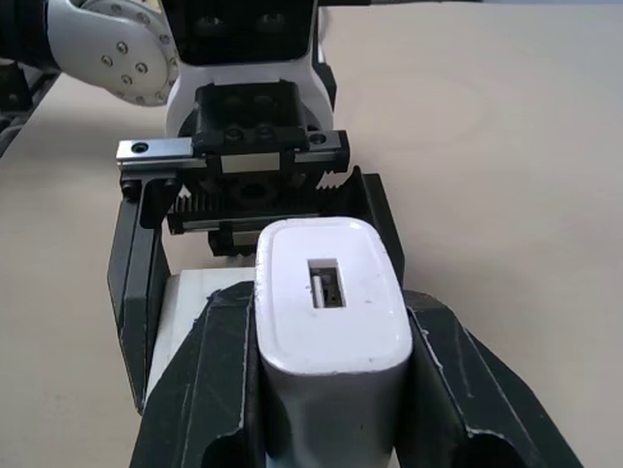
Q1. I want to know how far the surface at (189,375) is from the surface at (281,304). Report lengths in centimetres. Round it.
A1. 2 cm

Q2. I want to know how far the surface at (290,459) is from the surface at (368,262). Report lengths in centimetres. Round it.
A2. 3 cm

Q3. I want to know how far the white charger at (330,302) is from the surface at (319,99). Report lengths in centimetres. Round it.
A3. 11 cm

